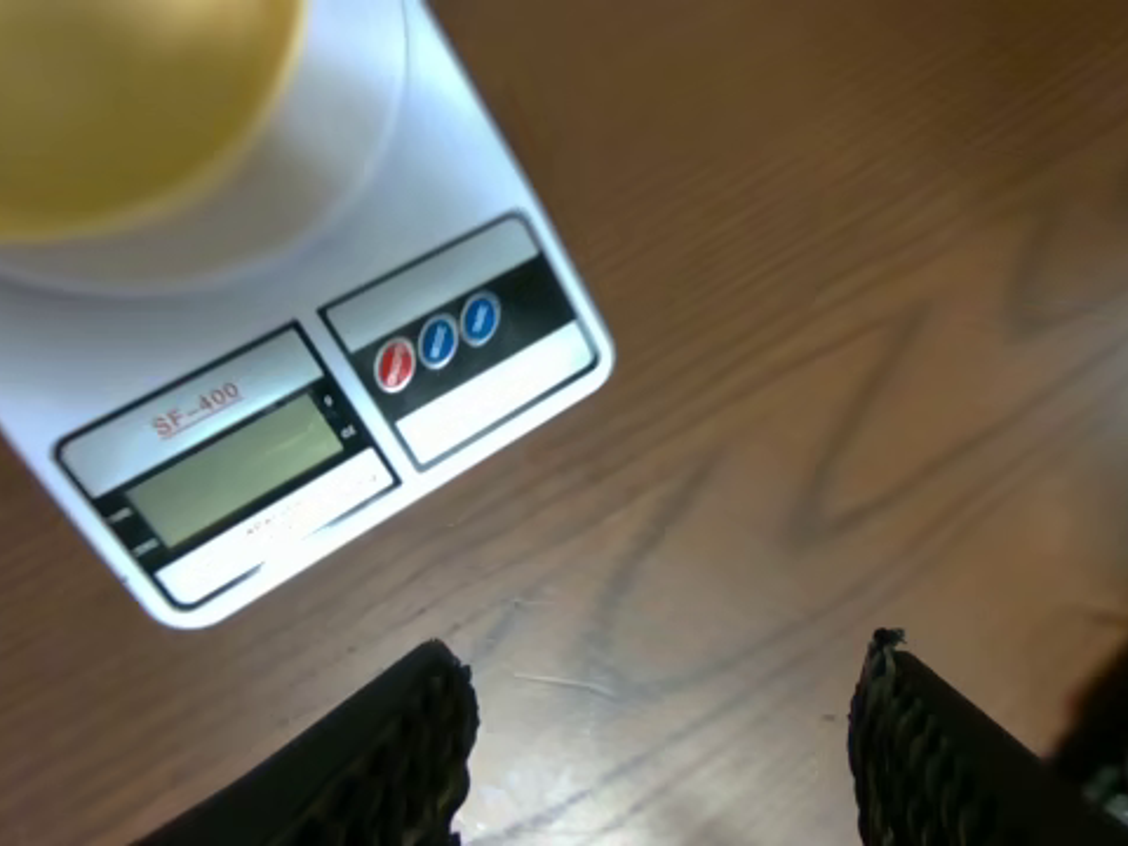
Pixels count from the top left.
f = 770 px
1. Estimate the true distance between the display located at column 285, row 442 and the white scale located at column 250, row 367. (in inches) Leave out the unit.
1
